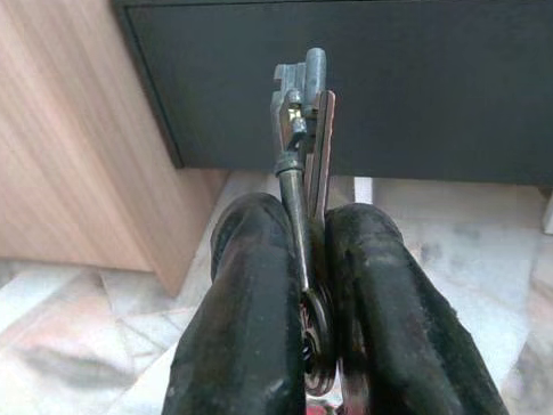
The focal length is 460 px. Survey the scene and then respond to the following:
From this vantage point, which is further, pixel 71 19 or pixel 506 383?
pixel 506 383

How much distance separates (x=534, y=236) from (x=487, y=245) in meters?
0.106

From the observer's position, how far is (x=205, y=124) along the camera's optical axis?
0.844 m

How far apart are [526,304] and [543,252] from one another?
0.143m

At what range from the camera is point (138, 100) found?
31.93 inches

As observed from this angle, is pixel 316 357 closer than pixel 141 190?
Yes

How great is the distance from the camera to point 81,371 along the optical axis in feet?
3.023

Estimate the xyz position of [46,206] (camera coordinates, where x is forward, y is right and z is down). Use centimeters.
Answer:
(84.2, -41.1, -0.1)

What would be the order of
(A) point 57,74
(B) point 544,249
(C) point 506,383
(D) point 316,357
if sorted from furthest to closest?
(B) point 544,249 > (C) point 506,383 > (A) point 57,74 > (D) point 316,357

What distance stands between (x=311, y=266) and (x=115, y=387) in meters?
0.919

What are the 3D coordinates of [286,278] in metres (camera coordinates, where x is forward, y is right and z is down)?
(0.066, 0.001, 0.010)

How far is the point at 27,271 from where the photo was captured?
111.2cm

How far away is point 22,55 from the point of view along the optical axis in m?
0.585

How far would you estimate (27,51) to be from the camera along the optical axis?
0.584 m

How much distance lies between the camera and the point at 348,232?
8.0 centimetres

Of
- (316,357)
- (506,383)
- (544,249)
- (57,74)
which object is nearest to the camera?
(316,357)

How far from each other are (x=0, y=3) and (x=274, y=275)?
62.5 cm

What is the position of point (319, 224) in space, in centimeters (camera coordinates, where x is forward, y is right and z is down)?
(9.7, 0.9, 0.3)

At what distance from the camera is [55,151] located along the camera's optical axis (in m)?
0.713

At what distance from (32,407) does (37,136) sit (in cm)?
52.5

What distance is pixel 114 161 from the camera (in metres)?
0.758

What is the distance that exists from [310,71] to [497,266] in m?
0.943

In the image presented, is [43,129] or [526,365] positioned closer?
[43,129]
